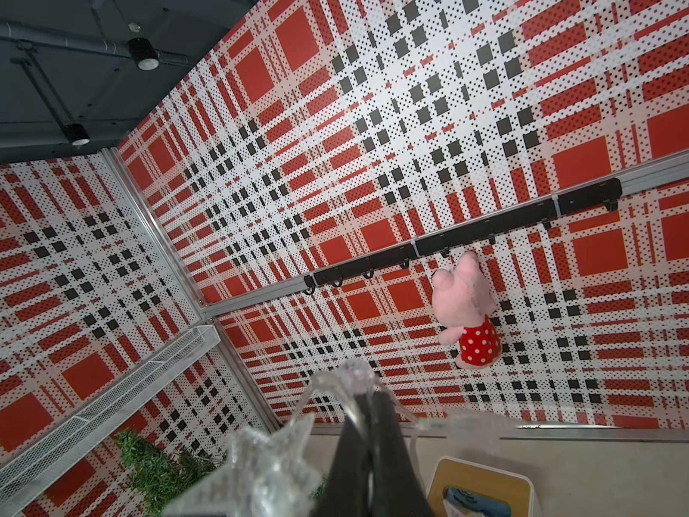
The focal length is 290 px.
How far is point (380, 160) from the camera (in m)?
0.55
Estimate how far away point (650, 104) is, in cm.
39.3
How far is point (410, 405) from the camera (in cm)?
80.6
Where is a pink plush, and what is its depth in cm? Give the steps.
Pixel: (463, 302)
Endpoints: (456, 264), (476, 368)
Apparent size = sqrt((476 - 456)^2 + (368 - 264)^2) = 106 px
Real size: about 18.4 cm
Depth = focal length * real size / apparent size = 290 * 18.4 / 106 = 50.3 cm
